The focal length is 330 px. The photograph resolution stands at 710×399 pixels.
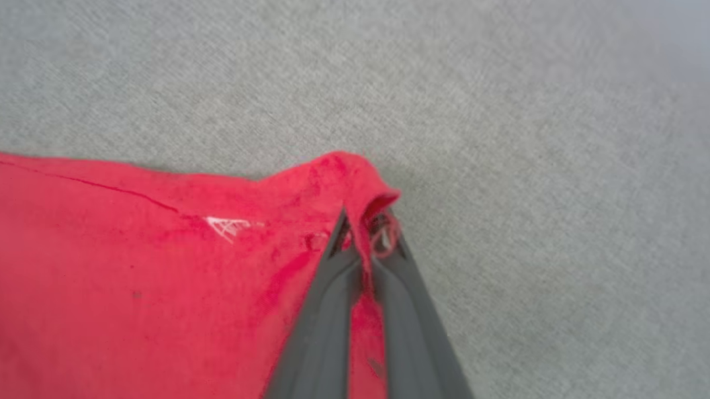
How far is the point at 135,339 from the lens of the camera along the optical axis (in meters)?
0.139

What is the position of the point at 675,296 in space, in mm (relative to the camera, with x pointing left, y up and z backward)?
(-174, -53, -167)

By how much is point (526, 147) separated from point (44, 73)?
242 mm

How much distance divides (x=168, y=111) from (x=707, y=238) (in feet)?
0.973

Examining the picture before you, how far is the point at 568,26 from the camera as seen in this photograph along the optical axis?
17.6 centimetres

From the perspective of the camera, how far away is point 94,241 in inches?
5.58

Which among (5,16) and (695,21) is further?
(695,21)

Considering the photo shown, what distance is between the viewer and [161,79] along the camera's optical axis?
0.153 metres

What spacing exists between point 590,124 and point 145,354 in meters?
0.244

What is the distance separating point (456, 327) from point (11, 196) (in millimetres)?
214

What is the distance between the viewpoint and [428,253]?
6.13 inches

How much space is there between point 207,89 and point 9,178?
98mm

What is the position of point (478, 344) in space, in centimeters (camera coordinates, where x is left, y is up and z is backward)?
(-6.0, -7.0, -15.6)

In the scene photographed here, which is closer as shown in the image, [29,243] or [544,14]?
[29,243]

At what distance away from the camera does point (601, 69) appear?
0.574 feet

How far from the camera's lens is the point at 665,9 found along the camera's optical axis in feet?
0.611

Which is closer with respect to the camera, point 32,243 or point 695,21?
point 32,243

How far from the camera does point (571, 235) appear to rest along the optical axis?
0.163m

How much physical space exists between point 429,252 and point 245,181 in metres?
0.092

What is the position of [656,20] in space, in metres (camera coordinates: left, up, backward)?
(-0.188, 0.112, -0.186)

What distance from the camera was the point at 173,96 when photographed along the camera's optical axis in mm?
153
